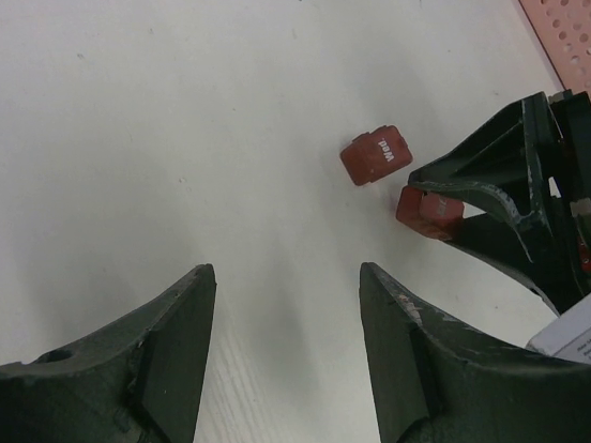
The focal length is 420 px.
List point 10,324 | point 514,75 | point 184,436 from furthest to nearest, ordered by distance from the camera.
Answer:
point 514,75 > point 10,324 > point 184,436

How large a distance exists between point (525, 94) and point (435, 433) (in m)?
0.434

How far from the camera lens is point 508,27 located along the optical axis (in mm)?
440

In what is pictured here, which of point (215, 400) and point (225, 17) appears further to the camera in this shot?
point (225, 17)

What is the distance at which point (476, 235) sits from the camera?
25.6 centimetres

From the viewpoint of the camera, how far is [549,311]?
0.334 meters

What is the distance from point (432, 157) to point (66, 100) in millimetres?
245

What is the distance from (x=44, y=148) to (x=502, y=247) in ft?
0.793

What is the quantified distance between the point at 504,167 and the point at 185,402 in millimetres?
180

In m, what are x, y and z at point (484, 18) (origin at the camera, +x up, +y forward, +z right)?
(0.206, 0.421, 0.192)

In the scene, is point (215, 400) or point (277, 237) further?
point (277, 237)

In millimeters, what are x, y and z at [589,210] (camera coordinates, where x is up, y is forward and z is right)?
(4, 151, 107)

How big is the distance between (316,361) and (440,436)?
158 millimetres

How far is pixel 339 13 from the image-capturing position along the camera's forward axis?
31.4 centimetres

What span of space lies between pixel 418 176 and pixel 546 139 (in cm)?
8.1

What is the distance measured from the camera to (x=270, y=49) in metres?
0.271

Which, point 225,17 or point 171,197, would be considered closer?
point 171,197

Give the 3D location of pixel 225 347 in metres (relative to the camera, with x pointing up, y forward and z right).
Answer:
(-0.061, 0.202, -0.034)

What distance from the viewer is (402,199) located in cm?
27.2

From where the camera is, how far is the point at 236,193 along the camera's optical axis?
22.9cm

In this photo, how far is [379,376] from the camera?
0.380 ft

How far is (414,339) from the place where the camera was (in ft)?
0.278

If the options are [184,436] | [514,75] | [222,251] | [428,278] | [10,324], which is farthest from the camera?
[514,75]
